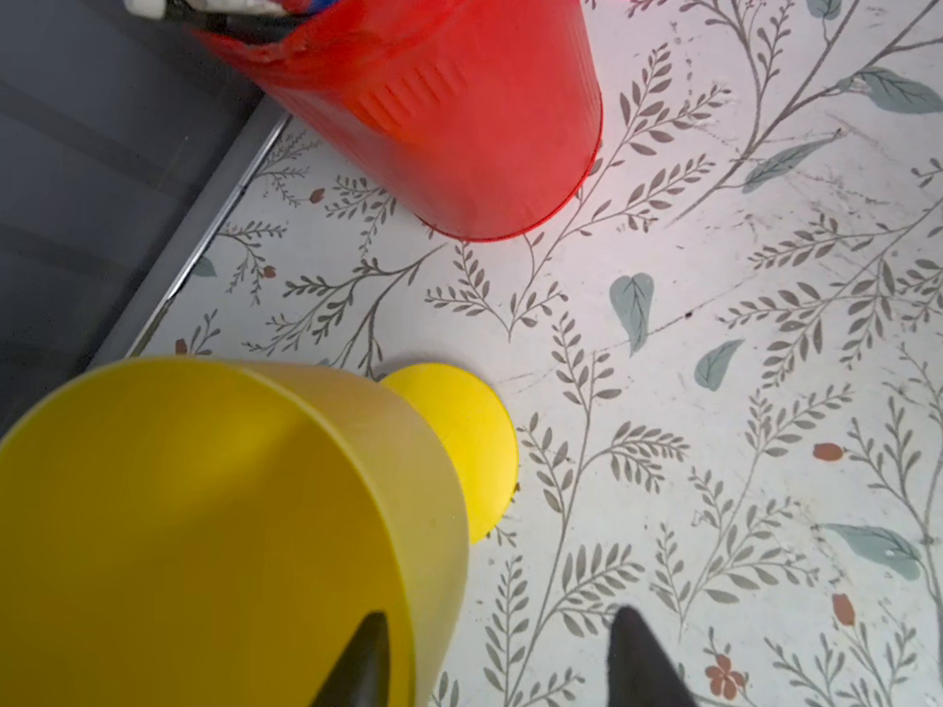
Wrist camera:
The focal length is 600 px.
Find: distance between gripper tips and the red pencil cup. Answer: 5.0 inches
